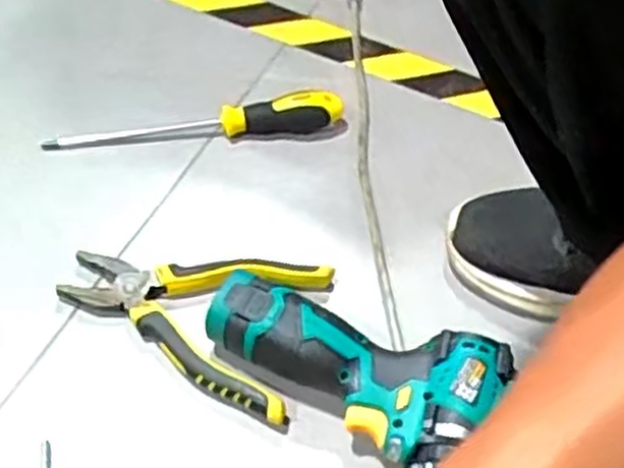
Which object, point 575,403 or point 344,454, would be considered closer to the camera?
point 575,403

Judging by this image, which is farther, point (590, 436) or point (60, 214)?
point (60, 214)

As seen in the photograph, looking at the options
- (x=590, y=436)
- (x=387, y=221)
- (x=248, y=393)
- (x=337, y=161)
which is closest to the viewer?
(x=590, y=436)

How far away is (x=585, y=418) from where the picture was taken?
0.253 m

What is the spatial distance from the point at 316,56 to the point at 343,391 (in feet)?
1.139

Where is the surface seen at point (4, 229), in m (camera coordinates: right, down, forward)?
(-0.245, -0.004, 0.626)

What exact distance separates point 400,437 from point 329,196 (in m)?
0.237

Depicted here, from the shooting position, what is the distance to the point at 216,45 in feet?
2.354

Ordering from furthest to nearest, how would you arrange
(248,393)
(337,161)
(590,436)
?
(337,161) → (248,393) → (590,436)

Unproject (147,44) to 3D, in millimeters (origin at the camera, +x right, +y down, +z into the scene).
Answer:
(-151, -174, 720)

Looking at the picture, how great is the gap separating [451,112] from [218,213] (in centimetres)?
22.8

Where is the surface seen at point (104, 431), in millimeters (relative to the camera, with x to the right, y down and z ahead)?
(-132, 126, 499)

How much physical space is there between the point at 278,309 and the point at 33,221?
250 mm

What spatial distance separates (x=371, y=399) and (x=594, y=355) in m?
0.239

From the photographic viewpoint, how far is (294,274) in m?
0.561

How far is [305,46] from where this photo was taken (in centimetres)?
72.8

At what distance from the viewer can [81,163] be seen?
639mm

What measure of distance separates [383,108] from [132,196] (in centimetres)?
22.9

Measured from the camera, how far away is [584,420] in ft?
0.829

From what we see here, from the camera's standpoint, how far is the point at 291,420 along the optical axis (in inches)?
20.16

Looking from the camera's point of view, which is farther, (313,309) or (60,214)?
(60,214)

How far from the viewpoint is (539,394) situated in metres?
0.268

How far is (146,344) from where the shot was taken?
0.532 meters
